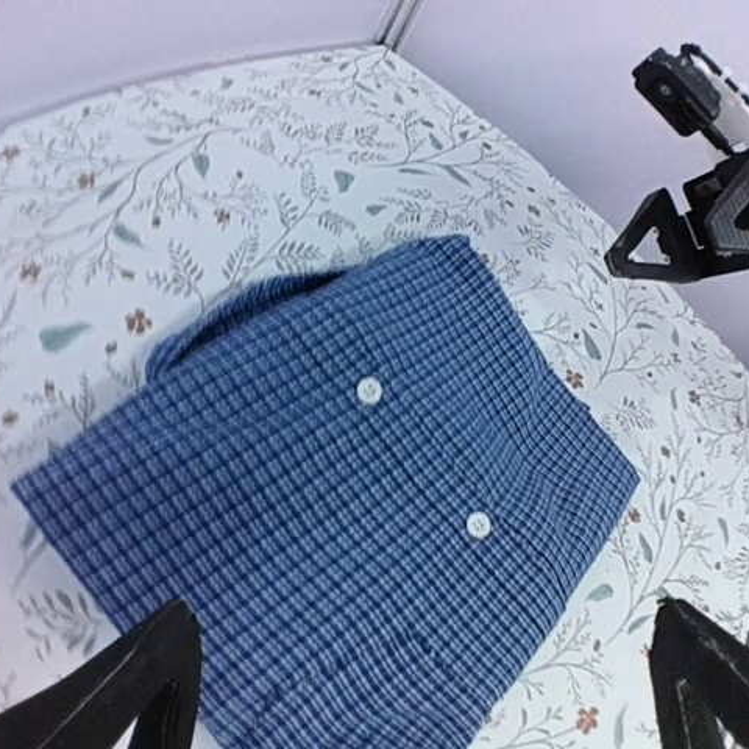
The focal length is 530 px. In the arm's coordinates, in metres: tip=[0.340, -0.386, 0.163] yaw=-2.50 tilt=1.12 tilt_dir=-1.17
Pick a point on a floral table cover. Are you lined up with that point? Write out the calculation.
Floral table cover: at (94, 225)
Going straight down, the gripper lands at: (284, 663)
Gap right in the image ≈ -0.160 m
Gap up in the image ≈ 0.233 m
Image right, in the arm's axes = (cos(yaw), sin(yaw)) = (cos(-2.50), sin(-2.50)) = (-0.801, -0.598)
Image up, in the arm's axes = (-sin(yaw), cos(yaw)) = (0.598, -0.801)
Move = gap right × image right + gap up × image up = -0.160 × (-0.801, -0.598) + 0.233 × (0.598, -0.801) = (0.267, -0.091) m
New position = tip + move = (0.340, -0.386) + (0.267, -0.091) = (0.607, -0.477) m
Distance to move = √(0.267² + (-0.091)²) = 0.282 m
Lined up (within 0.02 m)? 0.282 ≥ 0.02, so no
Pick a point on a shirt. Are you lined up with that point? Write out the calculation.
Shirt: at (354, 467)
Going straight down, the gripper lands at: (284, 663)
Gap right in the image ≈ 0.023 m
Gap up in the image ≈ 0.093 m
Image right, in the arm's axes = (cos(yaw), sin(yaw)) = (cos(-2.50), sin(-2.50)) = (-0.801, -0.598)
Image up, in the arm's axes = (-sin(yaw), cos(yaw)) = (0.598, -0.801)
Move = gap right × image right + gap up × image up = 0.023 × (-0.801, -0.598) + 0.093 × (0.598, -0.801) = (0.037, -0.088) m
New position = tip + move = (0.340, -0.386) + (0.037, -0.088) = (0.377, -0.474) m
Distance to move = √(0.037² + (-0.088)²) = 0.095 m
Lined up (within 0.02 m)? 0.095 ≥ 0.02, so no
